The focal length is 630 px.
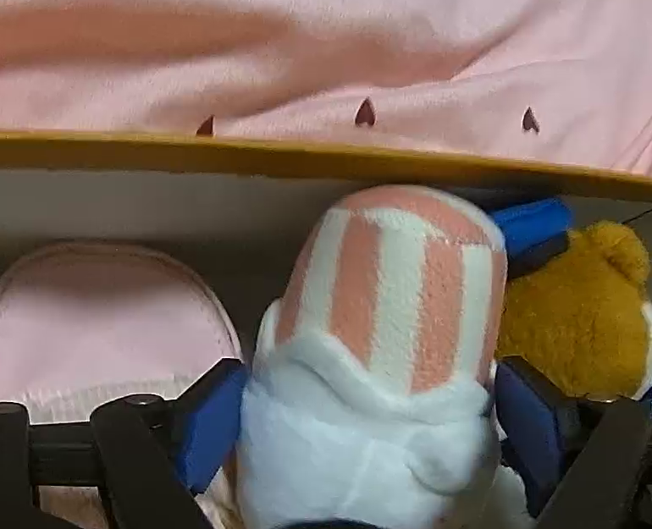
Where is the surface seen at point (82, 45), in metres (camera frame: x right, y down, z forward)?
(-0.101, -0.088, 0.235)

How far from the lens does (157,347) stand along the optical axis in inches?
6.94

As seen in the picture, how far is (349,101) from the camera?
0.290m

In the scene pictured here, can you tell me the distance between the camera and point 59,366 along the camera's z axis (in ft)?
0.536

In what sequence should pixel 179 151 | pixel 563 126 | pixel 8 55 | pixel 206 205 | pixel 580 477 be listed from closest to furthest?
1. pixel 580 477
2. pixel 179 151
3. pixel 206 205
4. pixel 8 55
5. pixel 563 126

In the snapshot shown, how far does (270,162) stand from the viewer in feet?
0.472

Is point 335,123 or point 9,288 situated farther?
point 335,123

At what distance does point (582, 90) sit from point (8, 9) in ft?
1.043

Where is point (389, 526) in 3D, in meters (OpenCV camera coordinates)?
(0.013, 0.057, 0.128)

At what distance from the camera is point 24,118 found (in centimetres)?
22.8

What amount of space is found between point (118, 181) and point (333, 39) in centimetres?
16.2

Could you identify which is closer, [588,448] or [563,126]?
[588,448]

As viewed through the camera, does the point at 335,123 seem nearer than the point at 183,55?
No

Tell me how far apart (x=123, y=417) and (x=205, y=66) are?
0.194 metres

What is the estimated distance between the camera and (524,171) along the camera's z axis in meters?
0.167

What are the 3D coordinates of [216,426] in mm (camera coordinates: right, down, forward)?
(-22, 32, 123)

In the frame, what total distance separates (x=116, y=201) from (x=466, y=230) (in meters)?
0.086

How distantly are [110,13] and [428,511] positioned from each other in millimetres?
215

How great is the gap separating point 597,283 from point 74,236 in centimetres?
15.4

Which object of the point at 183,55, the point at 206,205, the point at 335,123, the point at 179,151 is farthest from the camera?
the point at 335,123

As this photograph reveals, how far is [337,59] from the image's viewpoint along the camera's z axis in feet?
0.917

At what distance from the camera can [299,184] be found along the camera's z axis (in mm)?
157

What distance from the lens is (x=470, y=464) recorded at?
132 mm
